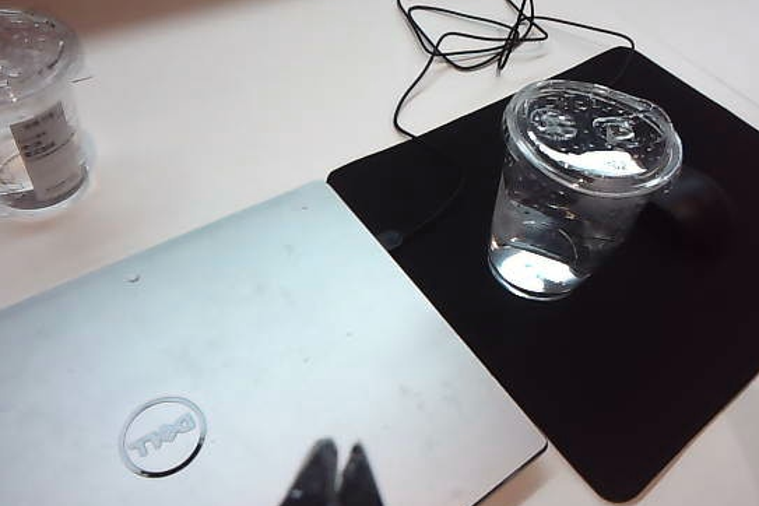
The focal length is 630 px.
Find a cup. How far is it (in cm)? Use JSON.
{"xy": [580, 190], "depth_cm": 32.5}
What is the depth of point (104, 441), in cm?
31.2
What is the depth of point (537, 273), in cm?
39.8
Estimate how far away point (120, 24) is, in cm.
57.2
